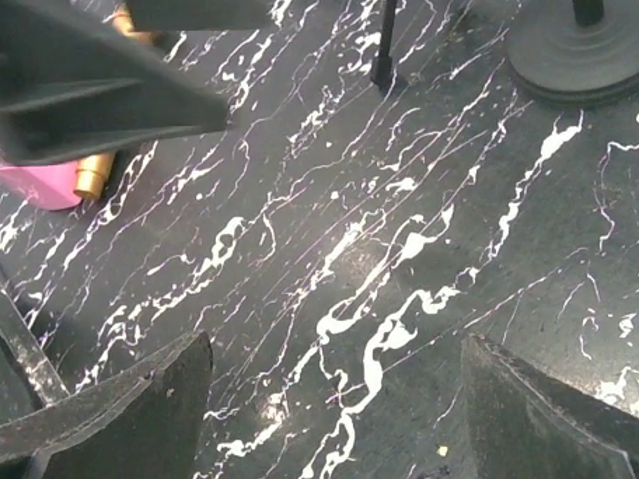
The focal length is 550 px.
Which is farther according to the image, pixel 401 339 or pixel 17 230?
pixel 17 230

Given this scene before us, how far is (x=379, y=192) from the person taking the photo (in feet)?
1.276

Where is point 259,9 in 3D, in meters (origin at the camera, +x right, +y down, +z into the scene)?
(-0.029, -0.113, 0.278)

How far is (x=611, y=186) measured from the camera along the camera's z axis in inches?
12.21

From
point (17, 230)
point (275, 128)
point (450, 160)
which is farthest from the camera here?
point (17, 230)

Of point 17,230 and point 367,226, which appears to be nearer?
point 367,226

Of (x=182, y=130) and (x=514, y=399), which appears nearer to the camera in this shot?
(x=514, y=399)

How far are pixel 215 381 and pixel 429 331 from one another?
15.9 cm

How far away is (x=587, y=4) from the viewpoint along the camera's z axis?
330 mm

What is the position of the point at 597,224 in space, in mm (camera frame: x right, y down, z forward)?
(157, -8, 305)

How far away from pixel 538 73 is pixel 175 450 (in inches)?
12.93

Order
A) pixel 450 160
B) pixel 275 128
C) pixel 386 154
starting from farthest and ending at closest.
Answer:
pixel 275 128, pixel 386 154, pixel 450 160

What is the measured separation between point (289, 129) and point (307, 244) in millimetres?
116

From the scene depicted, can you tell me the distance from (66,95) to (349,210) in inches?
8.91

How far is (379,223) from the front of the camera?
37.7 centimetres

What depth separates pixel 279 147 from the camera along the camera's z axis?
46.0 cm

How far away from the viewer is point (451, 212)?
13.94 inches

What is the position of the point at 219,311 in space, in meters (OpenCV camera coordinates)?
(-0.075, 0.054, 0.413)

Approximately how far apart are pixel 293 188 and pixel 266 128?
2.99 inches

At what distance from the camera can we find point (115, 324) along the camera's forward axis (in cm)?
46.3

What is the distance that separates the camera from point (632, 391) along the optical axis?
0.259 m

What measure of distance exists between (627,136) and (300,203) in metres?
0.223

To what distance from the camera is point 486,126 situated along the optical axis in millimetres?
370
